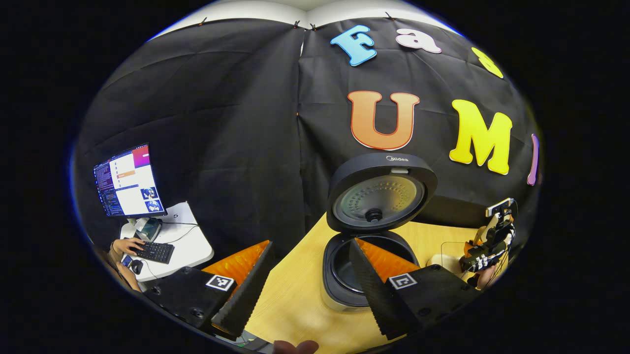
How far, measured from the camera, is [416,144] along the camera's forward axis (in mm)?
500

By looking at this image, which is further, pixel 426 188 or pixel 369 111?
pixel 369 111

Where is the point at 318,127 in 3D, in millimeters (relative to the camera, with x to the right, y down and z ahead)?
(22, -291, 733)

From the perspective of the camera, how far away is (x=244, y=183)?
744 mm

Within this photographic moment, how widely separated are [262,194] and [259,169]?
159 mm

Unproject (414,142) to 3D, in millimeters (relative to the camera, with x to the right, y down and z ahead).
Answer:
(393, -160, 502)

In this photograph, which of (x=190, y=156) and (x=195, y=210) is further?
(x=195, y=210)

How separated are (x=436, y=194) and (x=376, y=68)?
0.677m

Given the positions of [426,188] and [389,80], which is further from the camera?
[389,80]

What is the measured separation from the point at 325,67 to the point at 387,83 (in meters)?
0.358

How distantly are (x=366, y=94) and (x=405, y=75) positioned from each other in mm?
216

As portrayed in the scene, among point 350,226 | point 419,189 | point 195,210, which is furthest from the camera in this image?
point 195,210

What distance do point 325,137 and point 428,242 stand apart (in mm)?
705

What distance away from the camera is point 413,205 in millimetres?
292

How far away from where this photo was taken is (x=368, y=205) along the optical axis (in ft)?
1.018

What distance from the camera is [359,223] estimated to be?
34.3 centimetres

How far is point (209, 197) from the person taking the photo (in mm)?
674

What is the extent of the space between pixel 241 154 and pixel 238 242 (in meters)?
0.611

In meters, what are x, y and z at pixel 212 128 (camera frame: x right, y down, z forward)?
(-0.468, -0.267, 0.577)

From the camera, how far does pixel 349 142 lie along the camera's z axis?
67.4 centimetres

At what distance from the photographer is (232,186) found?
0.716 meters

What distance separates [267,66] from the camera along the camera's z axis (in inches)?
23.45

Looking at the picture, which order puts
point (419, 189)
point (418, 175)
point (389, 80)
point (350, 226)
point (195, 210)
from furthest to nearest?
point (195, 210), point (389, 80), point (350, 226), point (419, 189), point (418, 175)
